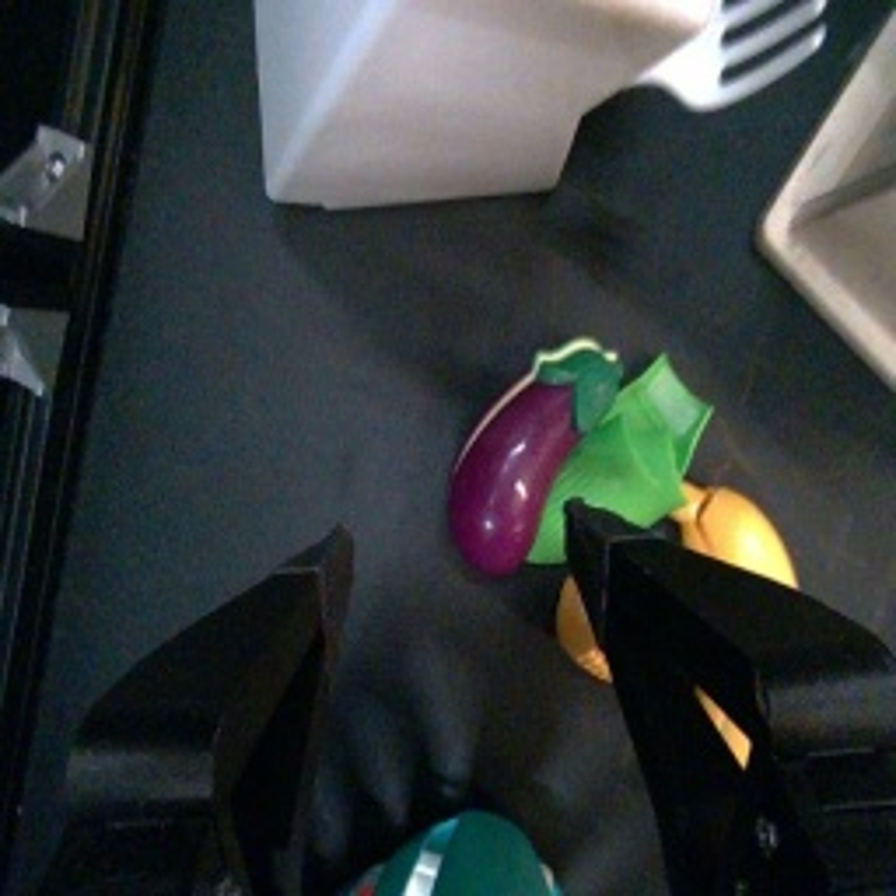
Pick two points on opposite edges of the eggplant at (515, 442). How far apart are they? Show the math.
Physical size ≈ 2.8 cm
Edges: (481, 424), (558, 466)
Size in the image = √((558 − 481)² + (466 − 424)²) = 88 px
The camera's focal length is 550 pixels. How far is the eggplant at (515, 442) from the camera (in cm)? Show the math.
Distance = focal length × physical size / size in the image = 550 × 2.8 / 88 = 17.5 cm
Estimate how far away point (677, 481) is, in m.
0.19
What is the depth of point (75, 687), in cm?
24.9
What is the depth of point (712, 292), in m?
0.20
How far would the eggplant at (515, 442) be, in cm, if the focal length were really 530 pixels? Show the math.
Distance = focal length × physical size / size in the image = 530 × 2.8 / 88 = 16.9 cm
